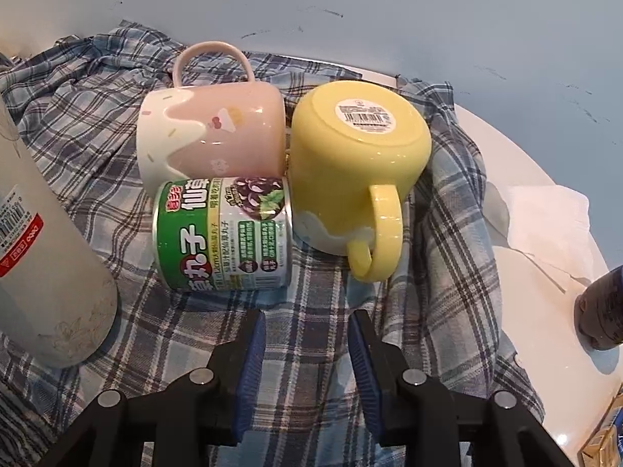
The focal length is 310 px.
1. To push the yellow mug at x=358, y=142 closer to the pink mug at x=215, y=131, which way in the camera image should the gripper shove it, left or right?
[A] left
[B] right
A
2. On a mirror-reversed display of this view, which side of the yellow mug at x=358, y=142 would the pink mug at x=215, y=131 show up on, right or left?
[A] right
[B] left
A
